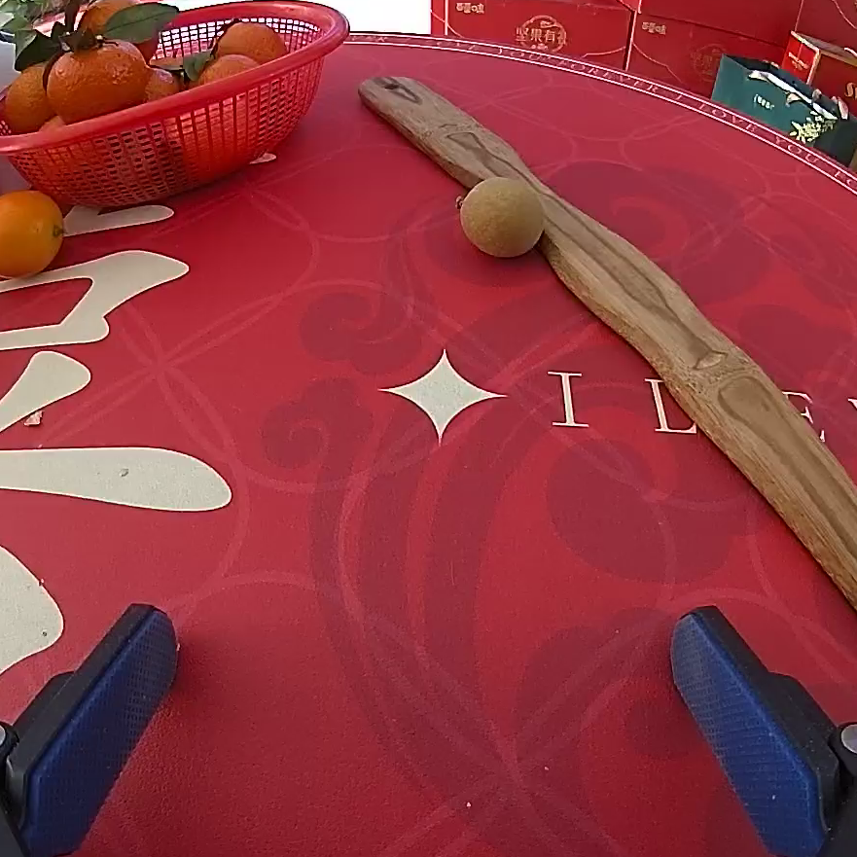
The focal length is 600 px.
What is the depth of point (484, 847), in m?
0.088
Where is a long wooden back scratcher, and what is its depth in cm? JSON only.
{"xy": [737, 396], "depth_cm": 13.9}
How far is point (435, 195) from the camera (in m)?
0.205
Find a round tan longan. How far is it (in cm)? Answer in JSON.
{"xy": [500, 217], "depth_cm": 16.6}
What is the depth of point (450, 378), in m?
0.152
